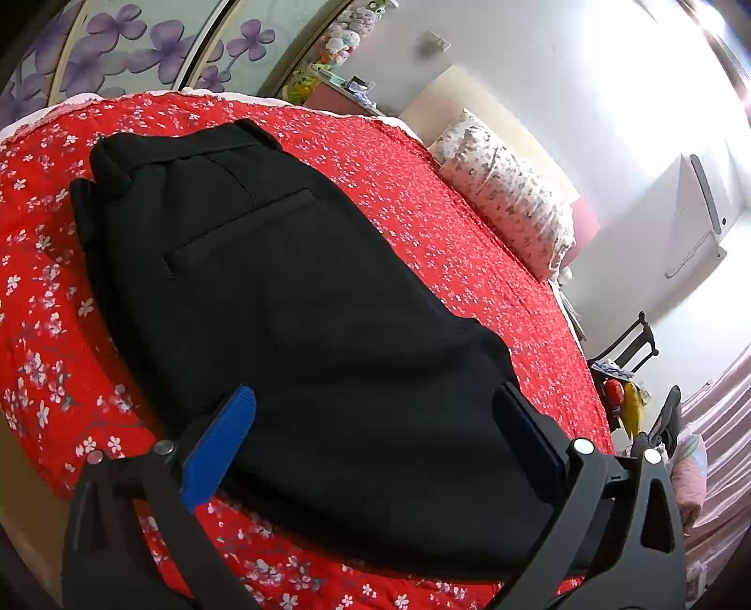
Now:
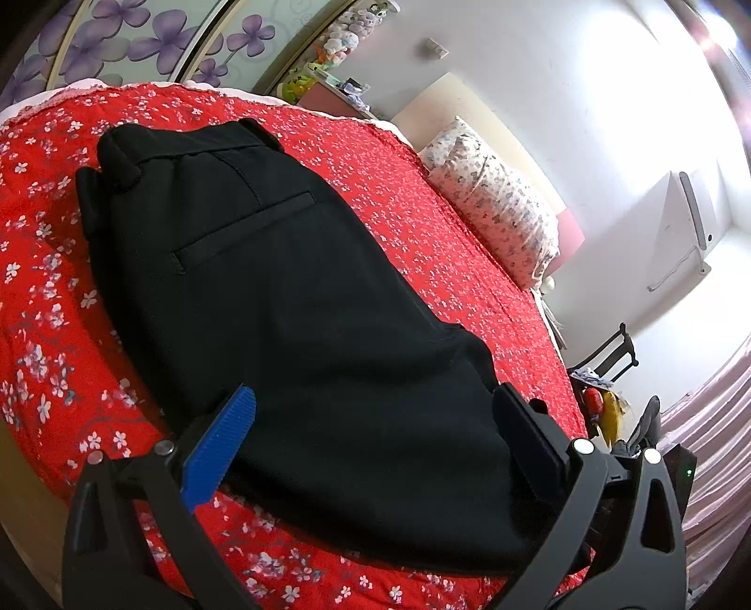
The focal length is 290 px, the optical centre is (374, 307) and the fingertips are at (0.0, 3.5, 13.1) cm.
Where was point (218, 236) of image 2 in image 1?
[210, 238]
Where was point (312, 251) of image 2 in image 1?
[312, 251]
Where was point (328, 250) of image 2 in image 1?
[330, 249]
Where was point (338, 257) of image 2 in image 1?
[341, 255]
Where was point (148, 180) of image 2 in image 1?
[139, 187]
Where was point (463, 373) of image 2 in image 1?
[477, 369]
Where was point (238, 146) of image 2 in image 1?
[233, 147]
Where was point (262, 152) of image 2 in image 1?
[257, 151]
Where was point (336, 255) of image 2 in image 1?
[339, 254]
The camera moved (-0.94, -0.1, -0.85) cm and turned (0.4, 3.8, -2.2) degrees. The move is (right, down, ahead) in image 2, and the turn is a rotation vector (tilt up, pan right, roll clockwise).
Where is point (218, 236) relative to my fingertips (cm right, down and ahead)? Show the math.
In image 1: (210, 238)
Lens distortion: too large to triangulate
Estimated depth ≈ 12.3 cm
Right of the camera ≈ -7.5 cm
Down from the camera ≈ -3.4 cm
From the fingertips = (right, down, depth) - fingertips = (-7.5, -3.4, 12.3) - (0.0, 3.5, 13.1) = (-7.5, -6.9, -0.8) cm
Between the fingers? no
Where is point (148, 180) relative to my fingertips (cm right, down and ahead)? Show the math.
In image 1: (139, 187)
Lens distortion: too large to triangulate
Estimated depth ≈ 9.7 cm
Right of the camera ≈ -10.9 cm
Down from the camera ≈ -6.0 cm
From the fingertips = (right, down, depth) - fingertips = (-10.9, -6.0, 9.7) - (0.0, 3.5, 13.1) = (-10.9, -9.5, -3.4) cm
Between the fingers? no
